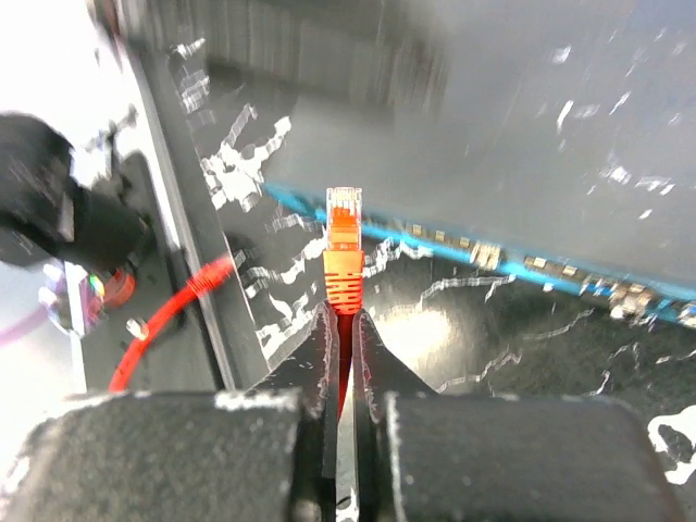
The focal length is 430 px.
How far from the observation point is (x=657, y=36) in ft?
0.669

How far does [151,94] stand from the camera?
439mm

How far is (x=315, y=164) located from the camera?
10.42 inches

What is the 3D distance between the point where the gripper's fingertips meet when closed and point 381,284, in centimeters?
12.4

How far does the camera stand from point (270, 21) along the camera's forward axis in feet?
0.351

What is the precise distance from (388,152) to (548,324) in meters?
0.129

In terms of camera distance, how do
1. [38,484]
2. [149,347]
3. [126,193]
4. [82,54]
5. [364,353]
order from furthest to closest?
[82,54] → [126,193] → [149,347] → [364,353] → [38,484]

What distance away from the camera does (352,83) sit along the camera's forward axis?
0.386 ft

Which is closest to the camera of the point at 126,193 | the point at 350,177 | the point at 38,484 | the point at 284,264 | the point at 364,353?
the point at 38,484

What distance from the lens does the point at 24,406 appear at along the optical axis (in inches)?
14.65

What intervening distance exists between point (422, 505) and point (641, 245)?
0.632 feet

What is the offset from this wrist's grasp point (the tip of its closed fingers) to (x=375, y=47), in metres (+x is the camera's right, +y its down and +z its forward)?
(0.008, -0.079, -0.033)

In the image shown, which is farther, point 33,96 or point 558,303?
point 33,96

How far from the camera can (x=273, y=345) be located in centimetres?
28.9

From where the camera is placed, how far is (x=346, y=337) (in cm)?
11.9

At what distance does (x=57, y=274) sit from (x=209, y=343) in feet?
0.684

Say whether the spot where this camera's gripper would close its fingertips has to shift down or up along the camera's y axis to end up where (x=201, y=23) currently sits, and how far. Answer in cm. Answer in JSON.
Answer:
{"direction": "up", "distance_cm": 8.0}

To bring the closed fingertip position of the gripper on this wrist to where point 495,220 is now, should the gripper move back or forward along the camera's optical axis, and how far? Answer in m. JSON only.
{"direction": "forward", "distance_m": 0.060}

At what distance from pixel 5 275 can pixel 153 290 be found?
22.9 cm

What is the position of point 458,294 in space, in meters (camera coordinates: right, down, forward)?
(0.062, 0.017, 0.249)

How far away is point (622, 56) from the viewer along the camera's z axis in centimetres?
20.8

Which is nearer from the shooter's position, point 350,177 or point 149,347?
point 350,177

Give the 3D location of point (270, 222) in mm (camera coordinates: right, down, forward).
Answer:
(-62, -33, 322)

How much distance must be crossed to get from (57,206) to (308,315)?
176mm

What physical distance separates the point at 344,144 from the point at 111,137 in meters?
0.309

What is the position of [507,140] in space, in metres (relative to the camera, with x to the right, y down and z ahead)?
(0.080, -0.064, 0.218)

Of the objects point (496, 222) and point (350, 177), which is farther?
point (350, 177)
